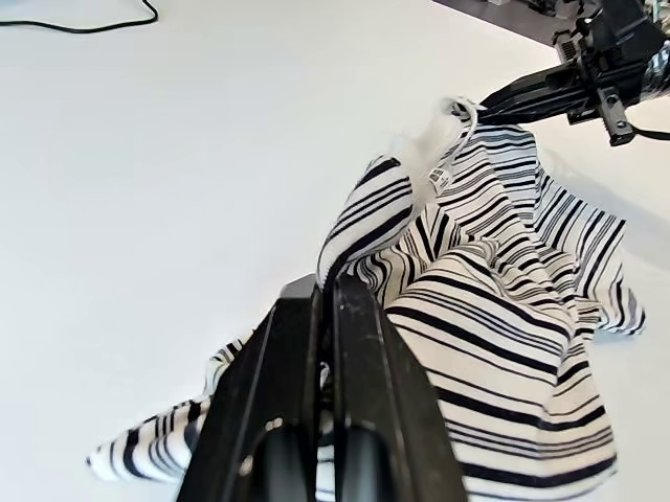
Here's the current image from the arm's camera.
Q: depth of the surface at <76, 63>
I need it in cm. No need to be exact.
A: About 31 cm.
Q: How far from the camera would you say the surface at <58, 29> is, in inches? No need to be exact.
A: About 14 in.
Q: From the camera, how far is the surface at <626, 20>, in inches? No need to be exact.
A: About 9 in.
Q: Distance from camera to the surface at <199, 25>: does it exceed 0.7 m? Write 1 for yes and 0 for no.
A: 0
